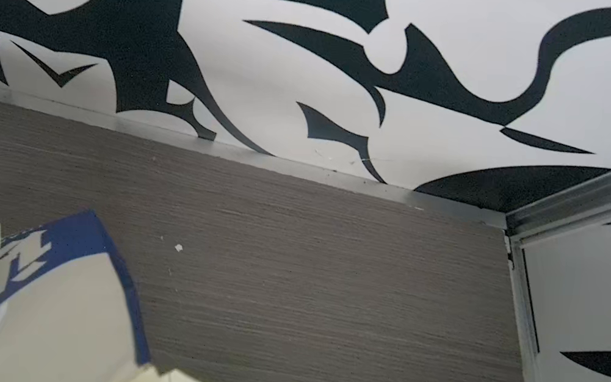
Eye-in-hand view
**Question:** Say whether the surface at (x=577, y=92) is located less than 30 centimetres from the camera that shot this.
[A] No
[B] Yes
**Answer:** A

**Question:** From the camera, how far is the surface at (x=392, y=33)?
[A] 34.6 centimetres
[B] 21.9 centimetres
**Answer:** A

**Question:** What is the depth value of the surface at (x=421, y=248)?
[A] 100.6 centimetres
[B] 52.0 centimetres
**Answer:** B

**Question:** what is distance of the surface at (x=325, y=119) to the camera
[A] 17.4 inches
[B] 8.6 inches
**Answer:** A

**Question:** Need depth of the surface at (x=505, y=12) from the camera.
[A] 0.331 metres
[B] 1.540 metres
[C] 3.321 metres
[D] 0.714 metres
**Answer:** A

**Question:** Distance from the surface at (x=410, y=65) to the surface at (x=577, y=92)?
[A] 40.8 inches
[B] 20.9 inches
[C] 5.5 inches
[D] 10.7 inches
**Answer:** C

